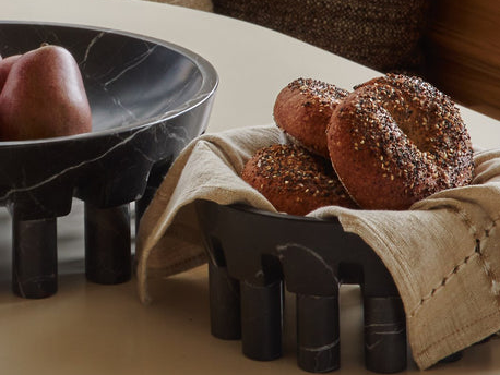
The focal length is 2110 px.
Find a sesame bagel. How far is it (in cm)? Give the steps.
Position in the image: (399, 143)
Edges: (328, 135), (472, 149)
Size in the image = √((472 - 328)² + (149 - 135)²) = 145 px
Actual size ≈ 8.9 cm
Distance from the camera = focal length × actual size / size in the image = 2110 × 8.9 / 145 = 129.5 cm
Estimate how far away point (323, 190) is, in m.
1.305
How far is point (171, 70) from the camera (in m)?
1.553
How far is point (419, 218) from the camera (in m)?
1.277
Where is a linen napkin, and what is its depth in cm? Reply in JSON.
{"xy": [433, 243], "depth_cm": 126.9}
